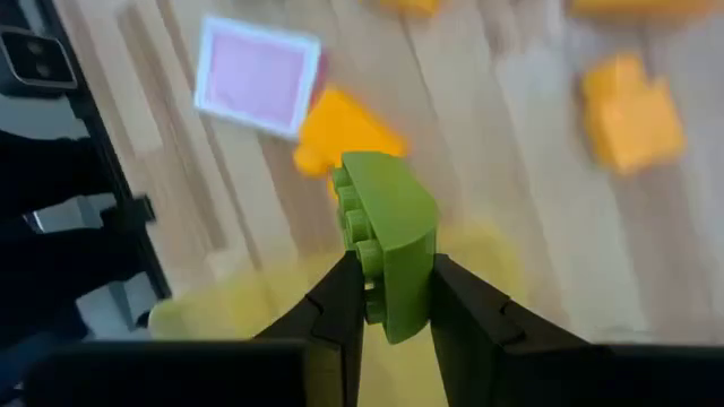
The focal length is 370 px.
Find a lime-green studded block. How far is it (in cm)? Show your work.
Pixel: (388, 208)
Opposite edges: (357, 251), (434, 233)
Size in the image = √((434 − 357)² + (251 − 233)²) = 79 px
Actual size ≈ 1.9 cm
Depth = focal length × actual size / size in the image = 370 × 1.9 / 79 = 8.9 cm
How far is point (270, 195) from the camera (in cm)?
29.1
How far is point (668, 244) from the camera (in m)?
0.222
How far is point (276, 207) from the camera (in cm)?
29.2
